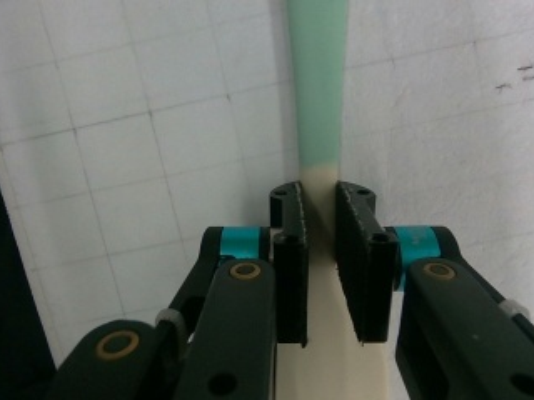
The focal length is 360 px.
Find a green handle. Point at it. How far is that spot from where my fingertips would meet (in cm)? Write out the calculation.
Where the fingertips would meet: at (310, 220), depth ~ 11.2 cm
Green handle: at (321, 85), depth ~ 10.6 cm
Ahead = object depth - fingertip depth = 10.6 - 11.2 = -0.6 cm
Right of the fingertips ~ 0.3 cm
Down from the fingertips ~ -4.0 cm
Straight-line distance = sqrt(ahead**2 + right**2 + down**2) = sqrt((-0.6)**2 + 0.3**2 + (-4.0)**2) = 4.1 cm
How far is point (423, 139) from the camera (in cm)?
10.8
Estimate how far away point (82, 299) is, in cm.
11.5
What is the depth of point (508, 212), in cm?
11.0
